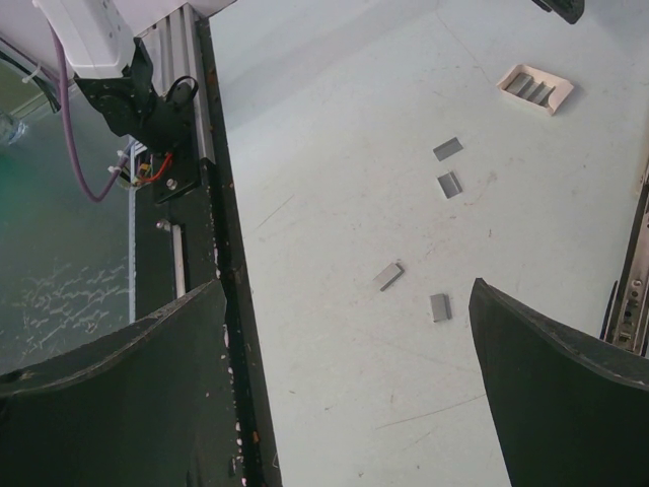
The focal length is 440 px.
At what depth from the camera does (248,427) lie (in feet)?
1.339

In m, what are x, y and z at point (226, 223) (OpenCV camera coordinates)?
(-0.116, -0.024, 0.529)

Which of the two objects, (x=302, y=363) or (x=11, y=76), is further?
(x=11, y=76)

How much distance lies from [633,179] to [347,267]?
256mm

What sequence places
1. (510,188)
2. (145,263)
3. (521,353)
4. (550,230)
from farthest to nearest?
(145,263) > (510,188) > (550,230) > (521,353)

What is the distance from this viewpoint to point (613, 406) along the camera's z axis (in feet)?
0.218

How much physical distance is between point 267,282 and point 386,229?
0.138 m

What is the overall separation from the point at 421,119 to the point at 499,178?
112 millimetres

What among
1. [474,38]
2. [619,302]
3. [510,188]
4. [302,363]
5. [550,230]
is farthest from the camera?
[474,38]

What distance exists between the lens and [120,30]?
0.470 metres

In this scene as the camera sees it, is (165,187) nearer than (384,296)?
No

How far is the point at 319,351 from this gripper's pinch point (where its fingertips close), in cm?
26.9

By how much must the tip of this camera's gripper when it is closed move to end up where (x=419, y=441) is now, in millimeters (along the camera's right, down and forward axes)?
(67, 138, 187)

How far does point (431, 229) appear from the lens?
402mm

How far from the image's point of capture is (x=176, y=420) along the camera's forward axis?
0.110 meters

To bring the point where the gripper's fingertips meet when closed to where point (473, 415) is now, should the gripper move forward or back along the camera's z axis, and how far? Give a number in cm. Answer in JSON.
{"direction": "forward", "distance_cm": 17.7}

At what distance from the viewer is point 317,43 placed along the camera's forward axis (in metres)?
0.579

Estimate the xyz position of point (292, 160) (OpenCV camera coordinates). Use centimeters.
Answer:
(-3.7, -9.7, 51.5)

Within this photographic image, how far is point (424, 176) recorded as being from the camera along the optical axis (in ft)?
1.403

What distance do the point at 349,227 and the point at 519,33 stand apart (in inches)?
10.68

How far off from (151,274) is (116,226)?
11.6 centimetres

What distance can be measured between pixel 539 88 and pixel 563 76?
2.4 centimetres

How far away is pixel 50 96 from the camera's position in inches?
32.33

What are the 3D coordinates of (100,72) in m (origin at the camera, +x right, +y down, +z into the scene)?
(-0.238, -0.182, 0.477)

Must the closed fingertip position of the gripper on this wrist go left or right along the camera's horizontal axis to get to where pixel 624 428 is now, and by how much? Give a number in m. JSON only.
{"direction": "right", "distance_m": 0.038}

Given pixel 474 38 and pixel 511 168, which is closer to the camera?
pixel 511 168

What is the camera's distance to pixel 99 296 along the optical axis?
56.2 centimetres
